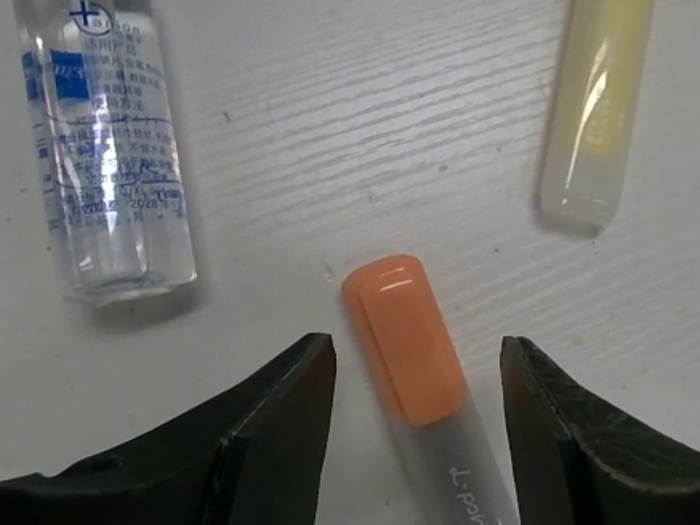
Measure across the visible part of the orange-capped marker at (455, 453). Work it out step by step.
Actual size ≈ 2.4 cm
Endpoints: (407, 471), (487, 442)
Size in the image = √((487 - 407)² + (471 - 442)²) = 85 px
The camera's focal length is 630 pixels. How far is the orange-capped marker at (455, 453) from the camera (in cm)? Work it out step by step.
Distance from the camera = focal length · actual size / size in the image = 630 · 2.4 / 85 = 17.8 cm
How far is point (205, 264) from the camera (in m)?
0.176
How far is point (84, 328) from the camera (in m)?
0.172
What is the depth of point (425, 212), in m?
0.184
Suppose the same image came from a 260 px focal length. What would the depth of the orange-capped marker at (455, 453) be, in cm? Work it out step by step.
Distance from the camera = focal length · actual size / size in the image = 260 · 2.4 / 85 = 7.3 cm
